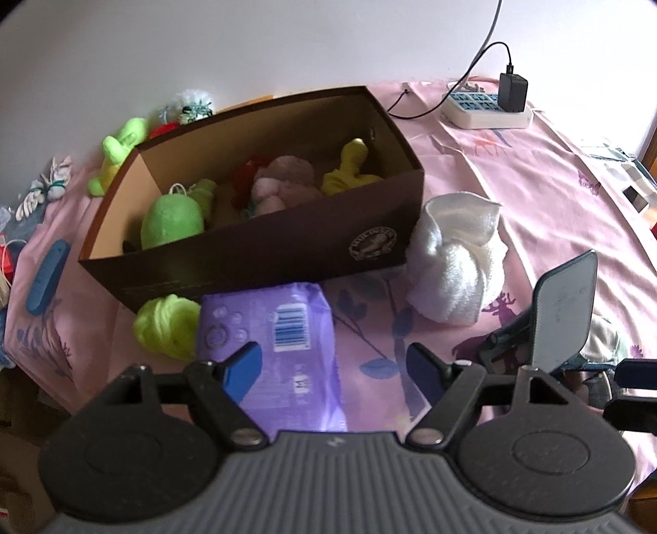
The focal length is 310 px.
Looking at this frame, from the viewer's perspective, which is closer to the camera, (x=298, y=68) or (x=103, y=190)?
(x=103, y=190)

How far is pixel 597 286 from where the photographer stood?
0.249m

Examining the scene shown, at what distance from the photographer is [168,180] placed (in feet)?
1.208

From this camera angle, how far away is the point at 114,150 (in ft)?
1.311

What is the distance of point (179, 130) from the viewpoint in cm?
31.9

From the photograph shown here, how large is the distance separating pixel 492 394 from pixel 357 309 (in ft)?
0.632

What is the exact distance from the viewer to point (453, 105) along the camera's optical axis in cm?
42.9

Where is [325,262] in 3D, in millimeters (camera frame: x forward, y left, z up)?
(260, 11, 9)

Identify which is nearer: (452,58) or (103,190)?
(103,190)

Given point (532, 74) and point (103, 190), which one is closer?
point (103, 190)

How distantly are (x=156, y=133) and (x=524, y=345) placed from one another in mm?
650

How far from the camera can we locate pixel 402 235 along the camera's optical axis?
0.259 meters

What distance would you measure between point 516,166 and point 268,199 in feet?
1.145

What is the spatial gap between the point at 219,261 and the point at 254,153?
0.694 ft

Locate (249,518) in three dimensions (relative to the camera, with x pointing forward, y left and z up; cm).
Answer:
(3.7, 1.5, -4.0)

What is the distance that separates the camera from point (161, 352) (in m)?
0.237

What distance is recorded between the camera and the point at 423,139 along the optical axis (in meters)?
0.419
